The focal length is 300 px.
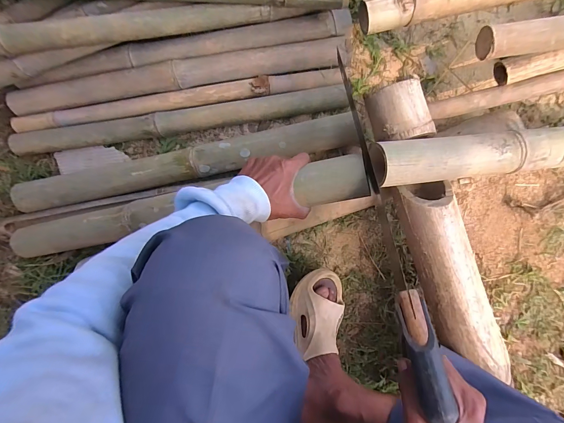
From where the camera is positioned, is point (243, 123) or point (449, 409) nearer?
point (449, 409)

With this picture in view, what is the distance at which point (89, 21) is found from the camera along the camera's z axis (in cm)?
53.6

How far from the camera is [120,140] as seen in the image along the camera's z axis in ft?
2.091

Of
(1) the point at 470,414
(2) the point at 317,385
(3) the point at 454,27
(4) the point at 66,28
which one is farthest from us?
(3) the point at 454,27

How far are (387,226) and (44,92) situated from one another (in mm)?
740

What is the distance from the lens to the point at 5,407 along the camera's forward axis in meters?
0.183

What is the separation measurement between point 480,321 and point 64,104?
2.817 feet

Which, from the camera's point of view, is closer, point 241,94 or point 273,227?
point 273,227

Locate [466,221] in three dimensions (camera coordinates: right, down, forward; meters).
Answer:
(0.381, 0.020, 0.594)

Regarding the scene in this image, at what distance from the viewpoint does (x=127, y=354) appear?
241 millimetres

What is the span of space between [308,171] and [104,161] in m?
0.470

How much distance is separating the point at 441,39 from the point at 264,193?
524 mm

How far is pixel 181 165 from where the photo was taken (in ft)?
1.965

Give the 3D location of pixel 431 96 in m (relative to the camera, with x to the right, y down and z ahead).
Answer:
(0.314, -0.240, 0.611)

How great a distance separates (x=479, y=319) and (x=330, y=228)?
0.295 metres

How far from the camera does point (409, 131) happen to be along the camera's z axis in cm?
43.1

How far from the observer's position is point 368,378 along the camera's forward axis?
1.943 feet

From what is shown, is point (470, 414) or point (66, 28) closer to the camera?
point (470, 414)

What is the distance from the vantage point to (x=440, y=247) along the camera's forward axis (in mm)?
440

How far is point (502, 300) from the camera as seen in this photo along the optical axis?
0.576 meters

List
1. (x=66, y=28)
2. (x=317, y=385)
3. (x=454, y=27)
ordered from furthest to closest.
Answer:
(x=454, y=27) → (x=66, y=28) → (x=317, y=385)

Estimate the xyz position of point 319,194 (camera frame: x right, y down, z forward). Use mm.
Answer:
(56, -25, 440)

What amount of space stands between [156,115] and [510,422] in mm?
767
